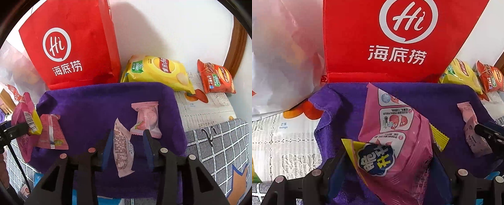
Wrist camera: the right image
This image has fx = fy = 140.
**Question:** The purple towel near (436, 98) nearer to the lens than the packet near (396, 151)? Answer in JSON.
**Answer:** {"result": false}

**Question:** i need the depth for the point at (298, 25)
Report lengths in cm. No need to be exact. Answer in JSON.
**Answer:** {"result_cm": 17}

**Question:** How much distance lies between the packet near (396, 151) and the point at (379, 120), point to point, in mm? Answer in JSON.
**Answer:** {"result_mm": 27}

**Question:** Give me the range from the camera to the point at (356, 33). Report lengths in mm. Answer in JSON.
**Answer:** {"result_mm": 165}

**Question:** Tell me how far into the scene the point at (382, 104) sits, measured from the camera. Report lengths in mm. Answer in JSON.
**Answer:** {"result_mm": 107}

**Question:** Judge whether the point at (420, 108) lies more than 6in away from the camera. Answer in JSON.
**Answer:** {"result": true}

